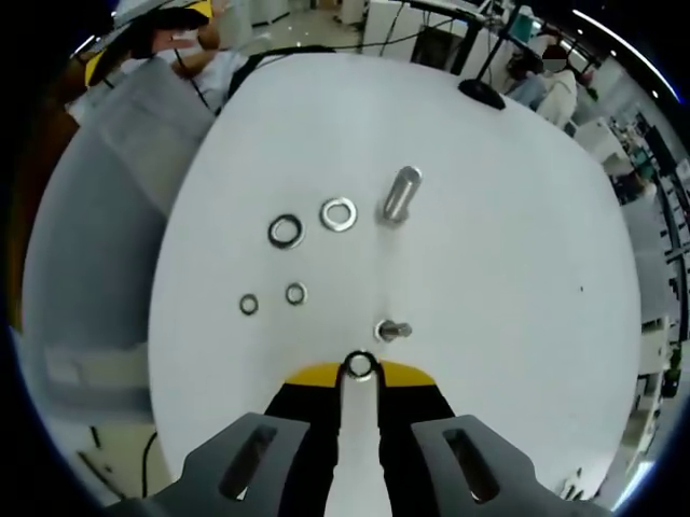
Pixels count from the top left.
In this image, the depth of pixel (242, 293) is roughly 19 centimeters.
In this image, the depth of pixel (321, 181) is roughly 22 centimeters.
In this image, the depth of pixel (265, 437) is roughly 5 centimeters.
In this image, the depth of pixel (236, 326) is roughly 18 centimeters.
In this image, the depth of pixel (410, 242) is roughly 21 centimeters.
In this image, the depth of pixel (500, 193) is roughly 24 centimeters.
